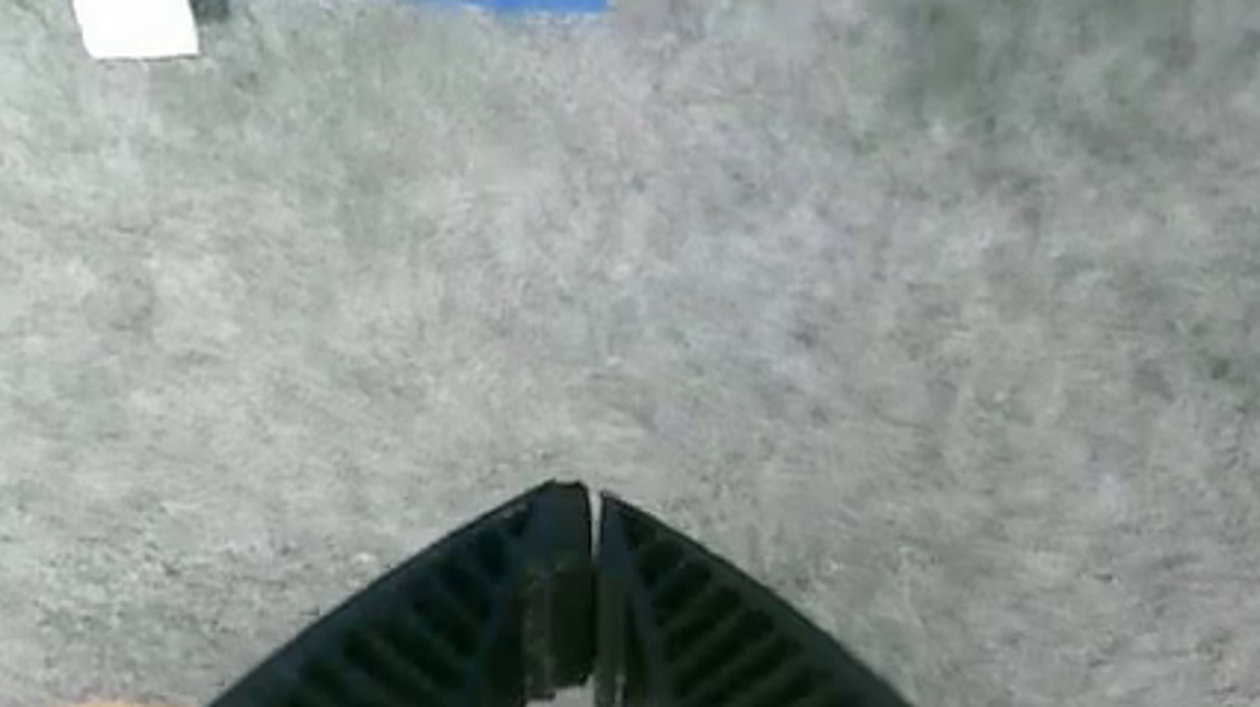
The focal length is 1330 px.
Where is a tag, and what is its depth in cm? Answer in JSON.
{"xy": [131, 7], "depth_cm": 17.6}
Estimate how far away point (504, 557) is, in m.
0.12
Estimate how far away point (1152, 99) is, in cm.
16.6
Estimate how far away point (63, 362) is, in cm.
20.5
